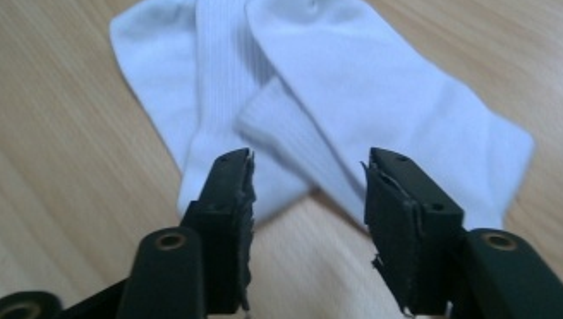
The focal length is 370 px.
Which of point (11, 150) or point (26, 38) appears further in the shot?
point (26, 38)

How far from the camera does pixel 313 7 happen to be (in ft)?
0.636

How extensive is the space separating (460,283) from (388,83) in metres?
0.128

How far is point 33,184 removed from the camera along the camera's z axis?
0.173 metres

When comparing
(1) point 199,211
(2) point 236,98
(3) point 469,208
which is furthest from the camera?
(2) point 236,98

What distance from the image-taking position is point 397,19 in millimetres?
211

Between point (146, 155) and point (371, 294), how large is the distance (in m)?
0.119

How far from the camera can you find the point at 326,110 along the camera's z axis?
0.173 metres

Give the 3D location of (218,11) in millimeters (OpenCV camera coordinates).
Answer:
(-32, -75, 186)

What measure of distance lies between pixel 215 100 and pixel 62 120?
0.080 m

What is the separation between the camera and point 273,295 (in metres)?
0.150

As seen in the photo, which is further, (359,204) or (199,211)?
(359,204)

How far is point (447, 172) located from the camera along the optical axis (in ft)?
0.543

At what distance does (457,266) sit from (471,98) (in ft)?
0.443

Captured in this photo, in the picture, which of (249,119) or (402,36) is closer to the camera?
(249,119)

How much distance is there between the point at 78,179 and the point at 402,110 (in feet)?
0.514

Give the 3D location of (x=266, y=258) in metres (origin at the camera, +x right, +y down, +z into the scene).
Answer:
(-0.006, 0.041, 0.157)

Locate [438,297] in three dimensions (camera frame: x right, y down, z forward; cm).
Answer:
(3.2, 2.8, 7.7)

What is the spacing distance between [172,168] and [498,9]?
0.662ft

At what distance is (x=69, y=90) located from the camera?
0.195 meters

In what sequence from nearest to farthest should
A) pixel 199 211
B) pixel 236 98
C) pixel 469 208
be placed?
pixel 199 211 < pixel 469 208 < pixel 236 98

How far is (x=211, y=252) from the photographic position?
3.01 inches

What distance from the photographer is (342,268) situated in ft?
0.506
